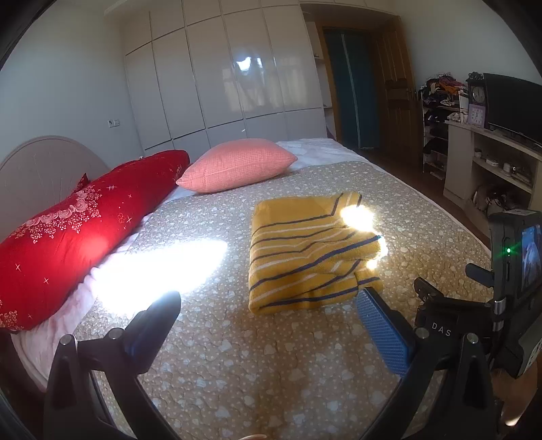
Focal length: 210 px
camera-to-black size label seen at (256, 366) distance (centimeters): Not in view.
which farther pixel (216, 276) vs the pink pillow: pink pillow
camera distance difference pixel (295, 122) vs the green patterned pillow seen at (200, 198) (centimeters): Green patterned pillow not visible.
